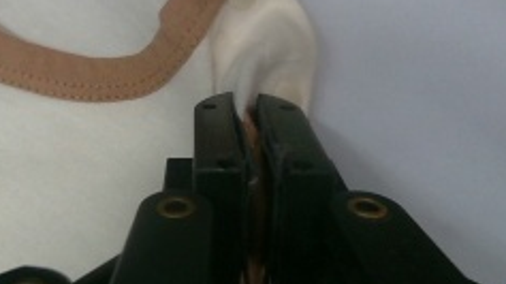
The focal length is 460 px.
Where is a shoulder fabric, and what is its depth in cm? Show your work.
Pixel: (270, 52)
Edges: (211, 46), (315, 38)
Apparent size = √((315 - 211)² + (46 - 38)²) = 104 px
True size ≈ 2.4 cm
Depth = focal length × true size / apparent size = 460 × 2.4 / 104 = 10.6 cm
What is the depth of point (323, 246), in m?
0.07
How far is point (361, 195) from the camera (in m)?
0.07
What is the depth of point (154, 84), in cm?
10.8
